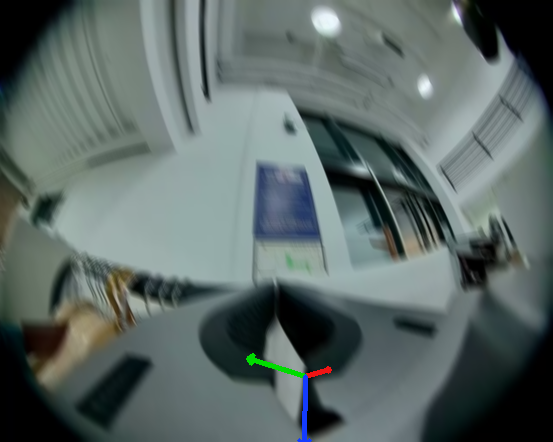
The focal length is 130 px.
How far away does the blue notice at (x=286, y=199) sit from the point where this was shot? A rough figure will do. The blue notice at (x=286, y=199) has a depth from the camera of 0.6 meters.
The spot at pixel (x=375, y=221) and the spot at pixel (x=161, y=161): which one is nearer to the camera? Of the spot at pixel (x=375, y=221) and the spot at pixel (x=161, y=161), the shallower in depth is the spot at pixel (x=161, y=161).
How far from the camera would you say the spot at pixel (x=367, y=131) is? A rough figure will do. From the viewpoint of this photo, the spot at pixel (x=367, y=131) is 2.5 meters away.
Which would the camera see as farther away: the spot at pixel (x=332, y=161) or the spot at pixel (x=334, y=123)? Between the spot at pixel (x=332, y=161) and the spot at pixel (x=334, y=123), the greater distance from the camera belongs to the spot at pixel (x=334, y=123).
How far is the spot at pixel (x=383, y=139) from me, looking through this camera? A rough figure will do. From the lens, the spot at pixel (x=383, y=139) is about 2.5 meters away.
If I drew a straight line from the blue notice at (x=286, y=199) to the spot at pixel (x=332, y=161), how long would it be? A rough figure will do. Between the blue notice at (x=286, y=199) and the spot at pixel (x=332, y=161), the distance is 1.0 meters.
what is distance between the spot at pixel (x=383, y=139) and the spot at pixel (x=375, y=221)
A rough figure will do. The spot at pixel (x=383, y=139) and the spot at pixel (x=375, y=221) are 2.9 meters apart.
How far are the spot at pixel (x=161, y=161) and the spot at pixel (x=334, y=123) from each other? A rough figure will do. Measured in 3D, the distance from the spot at pixel (x=161, y=161) to the spot at pixel (x=334, y=123) is 2.7 meters.
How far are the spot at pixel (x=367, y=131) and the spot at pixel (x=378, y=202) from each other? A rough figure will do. From the spot at pixel (x=367, y=131) to the spot at pixel (x=378, y=202) it is 2.6 meters.
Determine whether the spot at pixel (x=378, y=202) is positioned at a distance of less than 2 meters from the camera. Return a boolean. true
